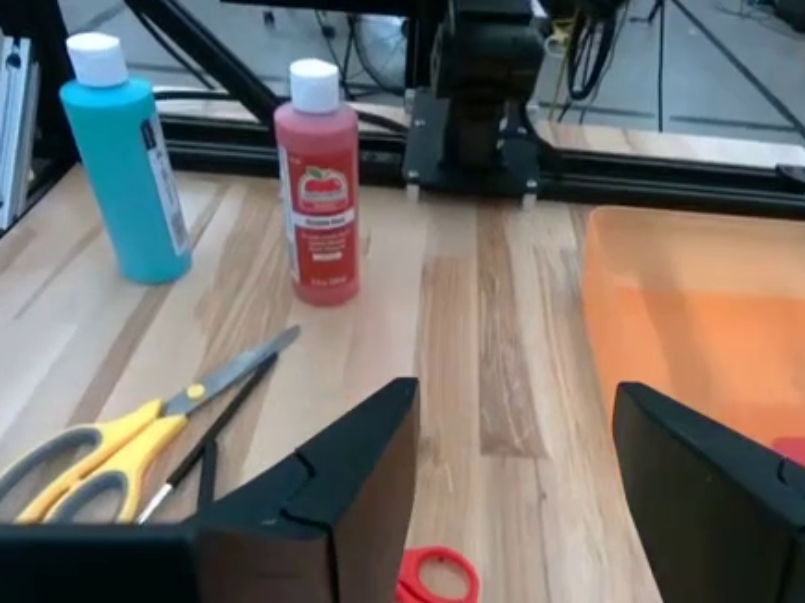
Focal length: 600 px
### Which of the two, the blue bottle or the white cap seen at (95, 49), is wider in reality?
blue bottle

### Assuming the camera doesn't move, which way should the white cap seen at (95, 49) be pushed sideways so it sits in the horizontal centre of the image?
right

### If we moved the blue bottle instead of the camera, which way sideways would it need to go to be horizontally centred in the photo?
right

